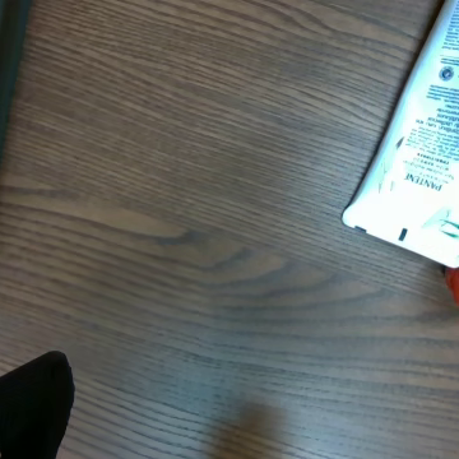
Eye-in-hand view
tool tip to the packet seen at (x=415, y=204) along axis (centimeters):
15.4
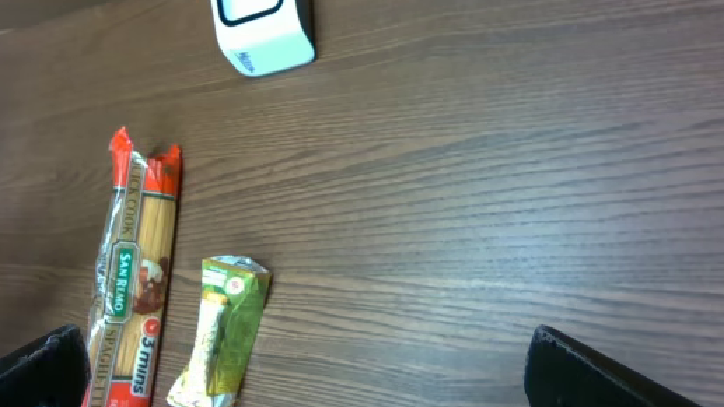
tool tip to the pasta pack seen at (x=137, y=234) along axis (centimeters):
31.9
